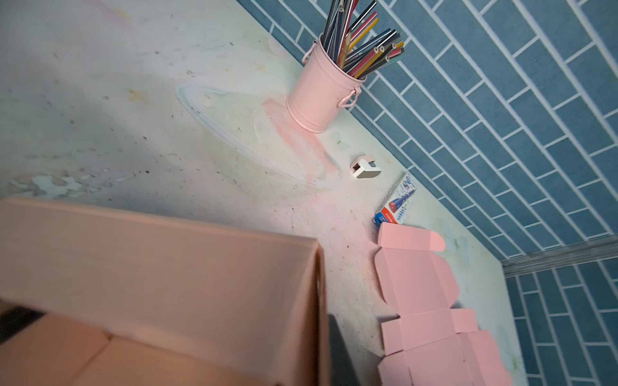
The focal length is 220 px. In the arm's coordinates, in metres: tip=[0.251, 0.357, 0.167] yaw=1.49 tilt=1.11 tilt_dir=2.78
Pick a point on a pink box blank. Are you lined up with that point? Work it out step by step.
Pink box blank: at (415, 274)
Where the gripper would land if it went straight down: (231, 340)
Error right in the image ≈ 0.300 m
Error up in the image ≈ 0.099 m
Image right, in the arm's axes = (cos(yaw), sin(yaw)) = (cos(1.49), sin(1.49)) = (0.081, 0.997)
Image up, in the arm's axes = (-sin(yaw), cos(yaw)) = (-0.997, 0.081)
Move = error right × image right + error up × image up = 0.300 × (0.081, 0.997) + 0.099 × (-0.997, 0.081) = (-0.074, 0.307) m
Goal = tip + move = (0.251, 0.357) + (-0.074, 0.307) = (0.177, 0.664) m
Length of the move = √((-0.074)² + 0.307²) = 0.316 m
Lined up (within 0.02 m)? 0.316 ≥ 0.02, so no
